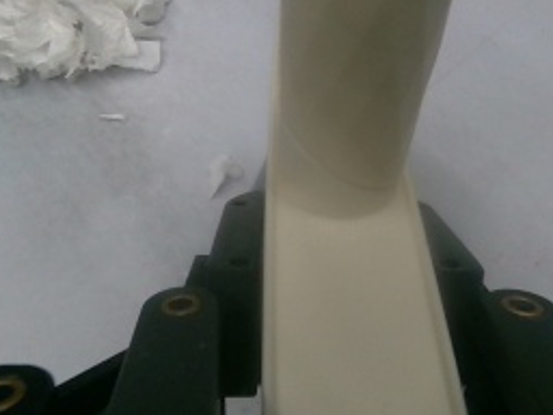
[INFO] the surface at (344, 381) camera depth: 2.7 inches
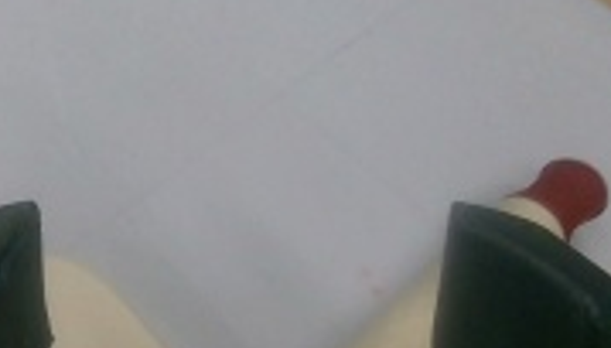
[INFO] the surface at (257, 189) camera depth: 8.9 inches
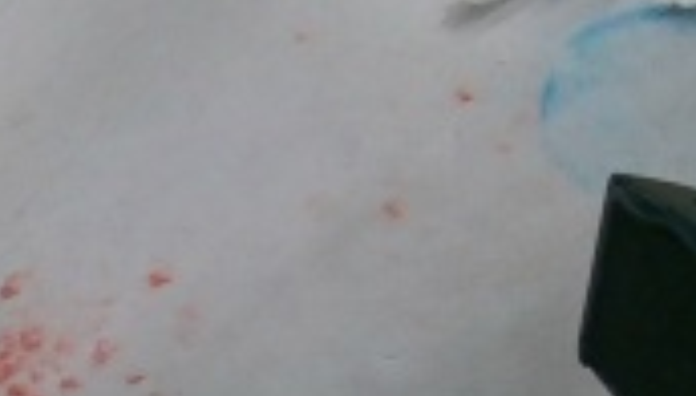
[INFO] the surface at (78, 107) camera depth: 7.8 inches
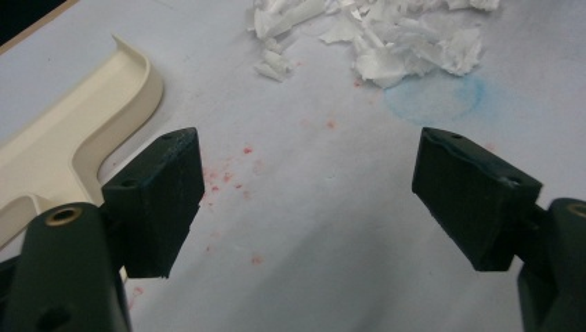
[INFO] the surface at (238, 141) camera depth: 6.5 inches
